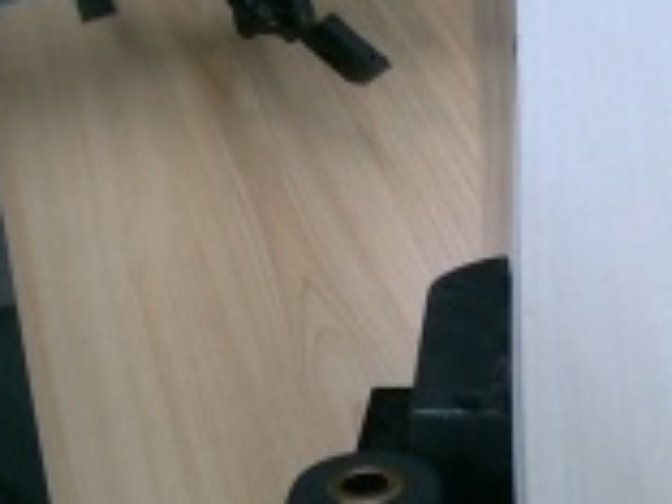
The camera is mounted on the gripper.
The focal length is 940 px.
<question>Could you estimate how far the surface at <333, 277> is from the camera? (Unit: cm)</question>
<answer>44.5 cm</answer>
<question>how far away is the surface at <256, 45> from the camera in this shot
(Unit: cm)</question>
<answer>55.7 cm</answer>
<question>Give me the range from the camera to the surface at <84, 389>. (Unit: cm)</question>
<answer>43.2 cm</answer>
